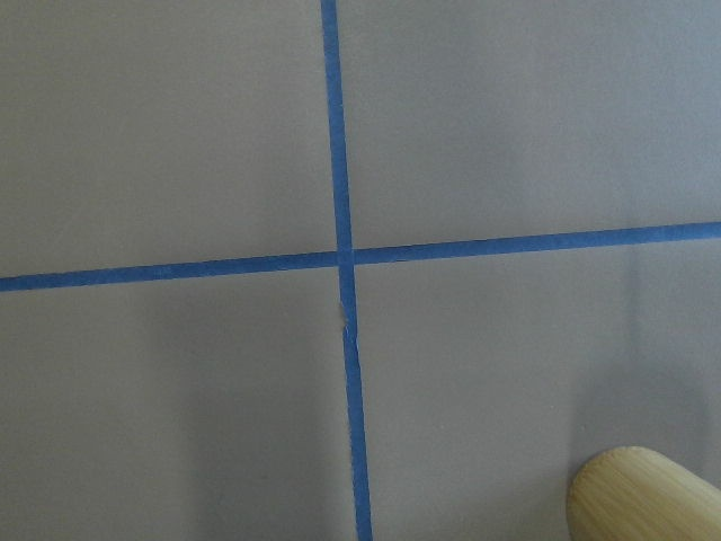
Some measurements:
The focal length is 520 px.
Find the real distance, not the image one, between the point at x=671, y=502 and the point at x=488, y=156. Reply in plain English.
Taking depth into account, the point at x=671, y=502 and the point at x=488, y=156 are 0.217 meters apart.
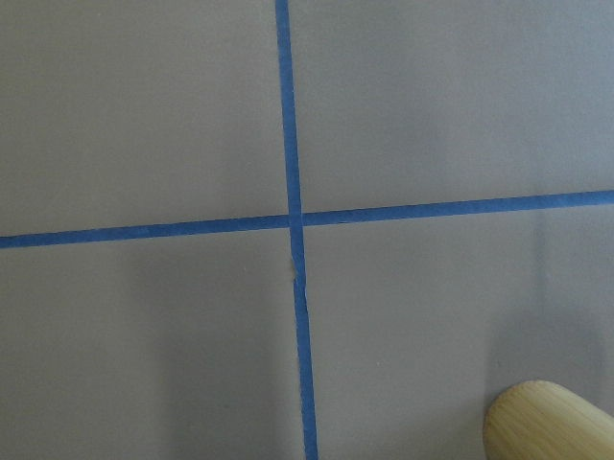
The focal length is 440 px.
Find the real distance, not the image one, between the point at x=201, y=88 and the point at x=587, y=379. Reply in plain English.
Taking depth into account, the point at x=201, y=88 and the point at x=587, y=379 are 0.367 meters apart.
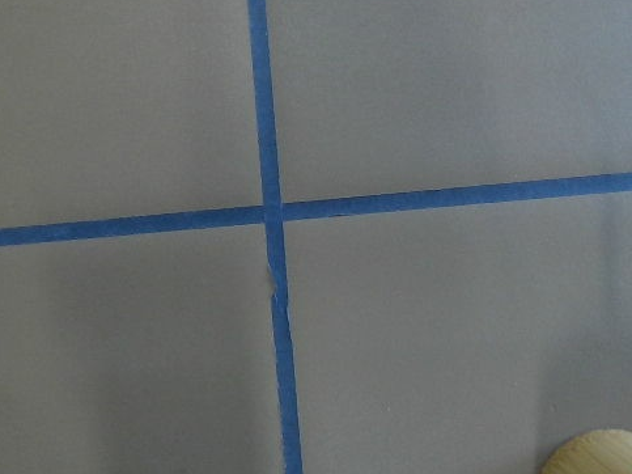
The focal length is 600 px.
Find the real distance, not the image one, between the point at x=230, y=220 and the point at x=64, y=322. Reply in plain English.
Taking depth into account, the point at x=230, y=220 and the point at x=64, y=322 are 0.110 meters apart.
